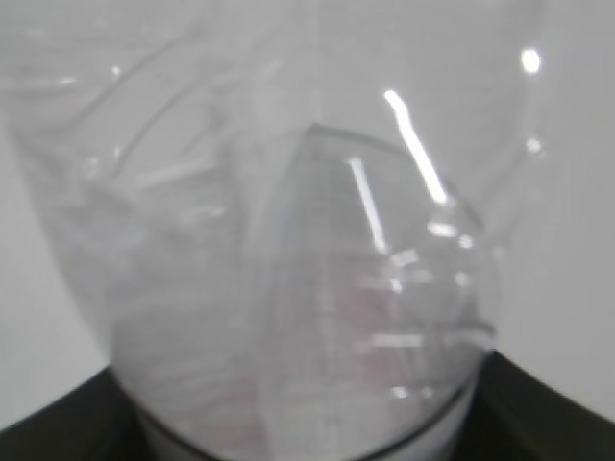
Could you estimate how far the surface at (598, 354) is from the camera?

27.8 centimeters

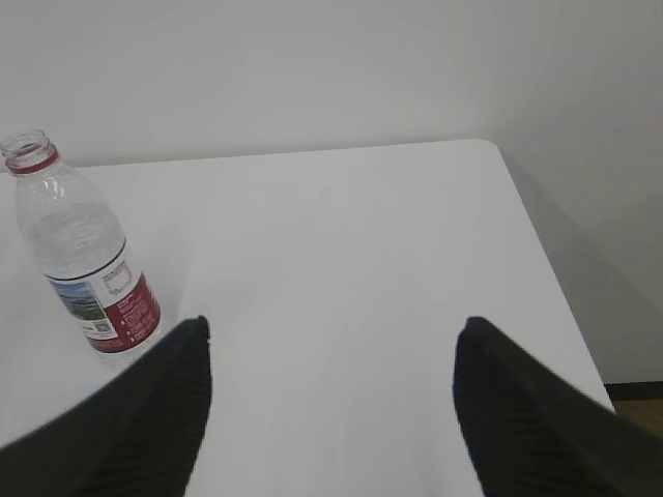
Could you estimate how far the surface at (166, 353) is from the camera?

9.6 centimeters

